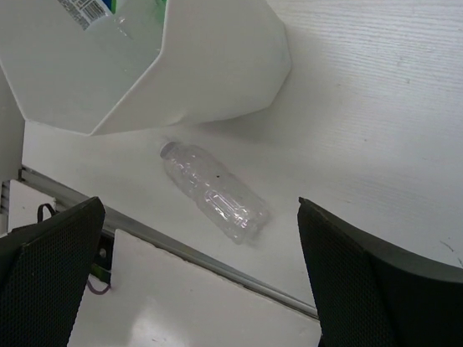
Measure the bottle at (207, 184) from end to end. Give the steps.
Actual size ≈ 19.3 cm
Edge pixels: (164, 145), (258, 230)
Size in the image = √((258 - 164)² + (230 - 145)²) = 127 px
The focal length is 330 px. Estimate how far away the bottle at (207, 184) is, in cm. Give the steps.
Depth = focal length · actual size / size in the image = 330 · 19.3 / 127 = 50.1 cm
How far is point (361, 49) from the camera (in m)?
0.397
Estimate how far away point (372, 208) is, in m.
0.403
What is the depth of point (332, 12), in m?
0.410
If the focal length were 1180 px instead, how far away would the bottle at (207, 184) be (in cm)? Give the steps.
Depth = focal length · actual size / size in the image = 1180 · 19.3 / 127 = 179.3 cm
